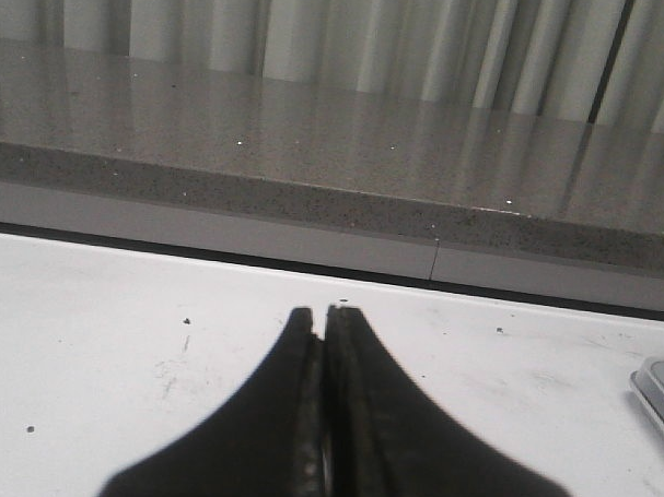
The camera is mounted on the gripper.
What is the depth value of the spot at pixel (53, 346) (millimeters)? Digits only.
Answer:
398
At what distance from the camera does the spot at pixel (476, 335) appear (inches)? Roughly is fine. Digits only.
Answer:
19
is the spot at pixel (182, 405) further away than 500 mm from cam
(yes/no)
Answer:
no
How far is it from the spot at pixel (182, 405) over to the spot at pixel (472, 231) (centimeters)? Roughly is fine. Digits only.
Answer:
31
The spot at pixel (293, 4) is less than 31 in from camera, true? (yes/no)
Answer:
no
